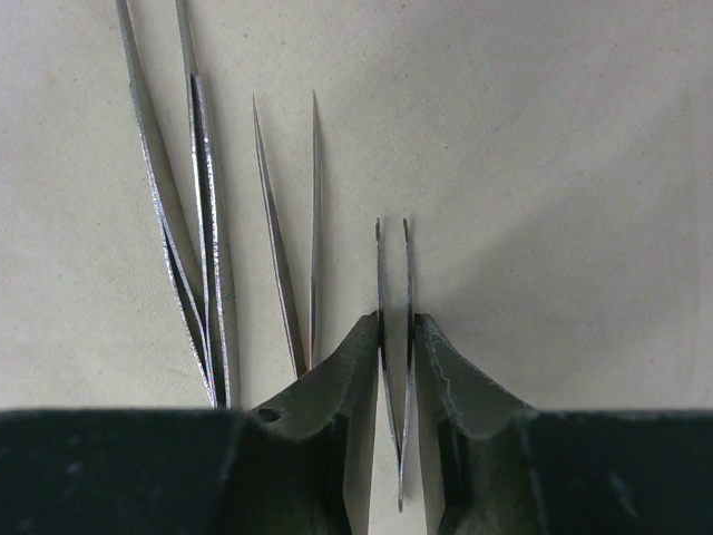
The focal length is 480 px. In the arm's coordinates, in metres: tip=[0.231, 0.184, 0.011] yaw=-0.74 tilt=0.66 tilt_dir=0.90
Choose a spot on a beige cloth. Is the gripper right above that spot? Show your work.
Beige cloth: at (617, 151)
Going straight down, the gripper lands at: (395, 323)
Offset right in the picture ≈ 0.061 m
Offset up in the picture ≈ 0.052 m
Picture right, in the arm's axes = (cos(yaw), sin(yaw)) = (cos(-0.74), sin(-0.74)) = (0.738, -0.674)
Picture up, in the arm's axes = (-sin(yaw), cos(yaw)) = (0.674, 0.738)
Move = offset right · picture right + offset up · picture up = 0.061 · (0.738, -0.674) + 0.052 · (0.674, 0.738) = (0.080, -0.003) m
Goal = tip + move = (0.231, 0.184) + (0.080, -0.003) = (0.311, 0.181) m
Length of the move = √(0.080² + (-0.003)²) = 0.080 m
Lined up (within 0.02 m)? 0.080 ≥ 0.02, so no
